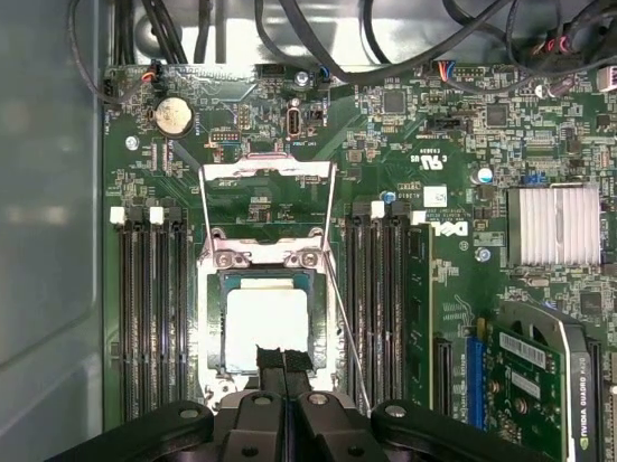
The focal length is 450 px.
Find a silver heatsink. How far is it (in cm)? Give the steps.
Pixel: (555, 225)
Edge pixels: (510, 226), (600, 223)
Apparent size = sqrt((600 - 510)^2 + (226 - 223)^2) = 90 px
Real size: about 5.1 cm
Depth = focal length * real size / apparent size = 450 * 5.1 / 90 = 25.5 cm
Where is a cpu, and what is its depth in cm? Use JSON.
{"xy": [265, 326], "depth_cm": 23.8}
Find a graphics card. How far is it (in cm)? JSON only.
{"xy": [543, 374], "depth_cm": 18.6}
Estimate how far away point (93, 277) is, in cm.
23.8
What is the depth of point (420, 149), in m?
0.249
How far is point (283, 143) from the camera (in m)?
0.249
